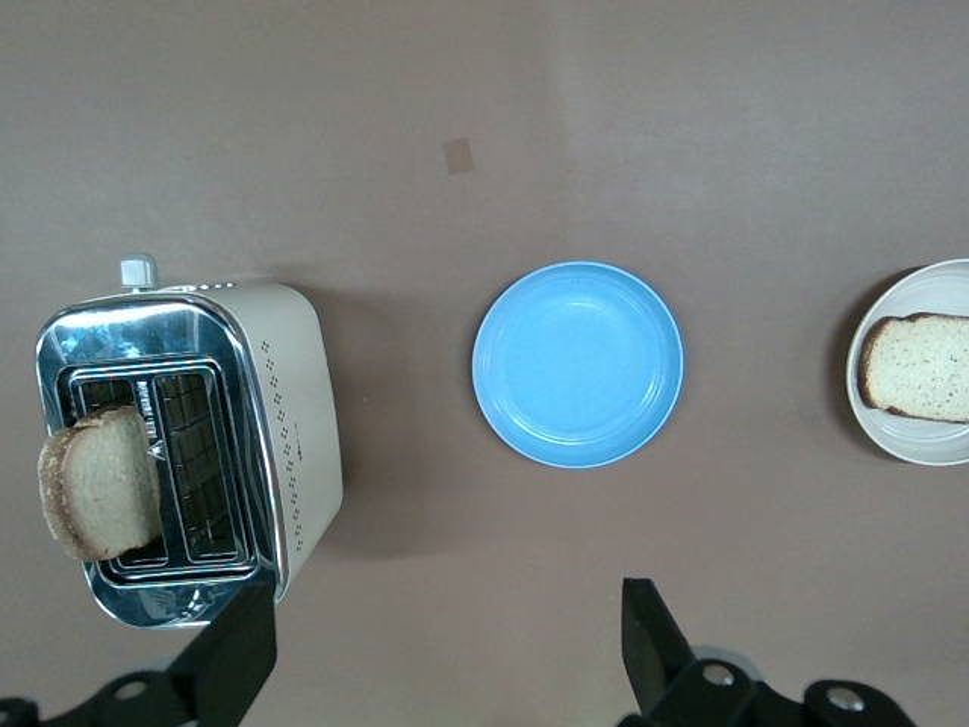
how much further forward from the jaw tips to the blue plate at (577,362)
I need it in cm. 40.9
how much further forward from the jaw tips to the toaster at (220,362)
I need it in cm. 23.6
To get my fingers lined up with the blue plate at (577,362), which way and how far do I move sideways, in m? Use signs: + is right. 0.095
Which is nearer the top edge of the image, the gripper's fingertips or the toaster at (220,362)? the toaster at (220,362)
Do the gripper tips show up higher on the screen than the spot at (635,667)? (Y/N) Y
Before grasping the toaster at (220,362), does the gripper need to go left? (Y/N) Y
